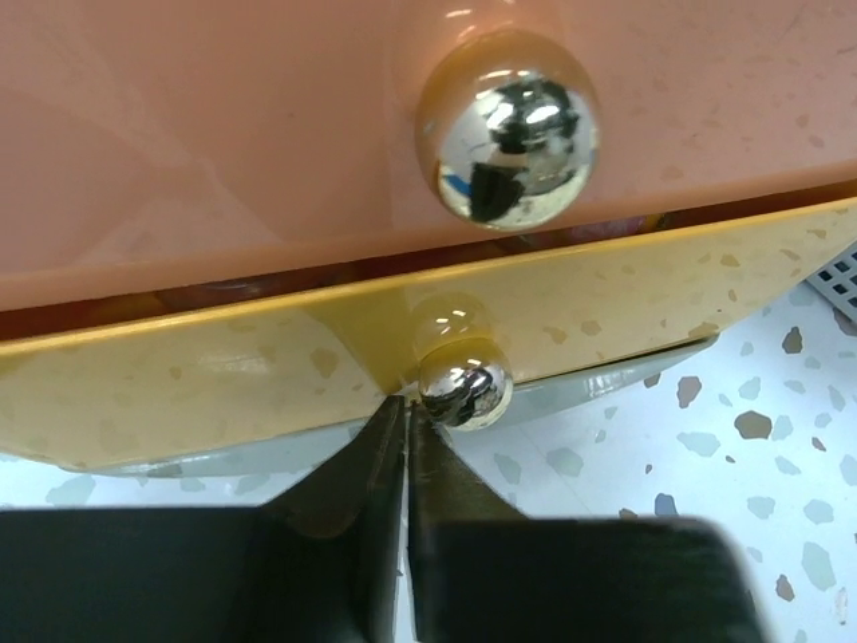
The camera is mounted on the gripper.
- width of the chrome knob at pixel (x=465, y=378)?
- 2.2 centimeters wide.
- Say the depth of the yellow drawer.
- About 10.5 centimeters.
